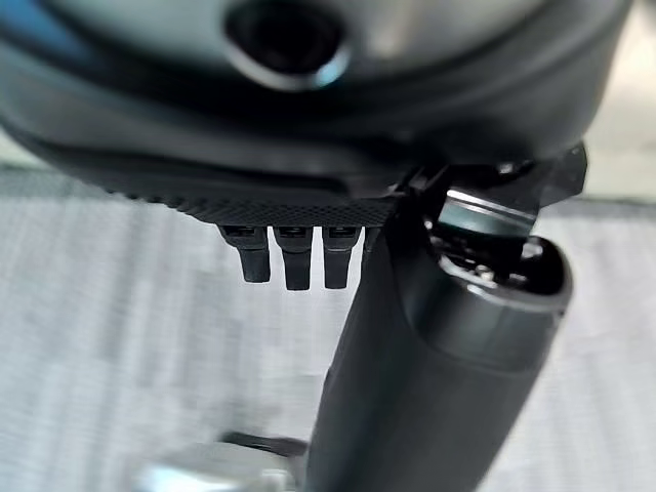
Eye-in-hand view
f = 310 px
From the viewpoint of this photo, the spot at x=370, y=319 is 2.6 inches away.
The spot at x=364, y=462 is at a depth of 2.9 inches.
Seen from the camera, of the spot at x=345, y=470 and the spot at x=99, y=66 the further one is the spot at x=345, y=470.
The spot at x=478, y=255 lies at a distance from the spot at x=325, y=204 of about 1.3 inches.
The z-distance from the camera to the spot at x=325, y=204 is 2.7 inches.
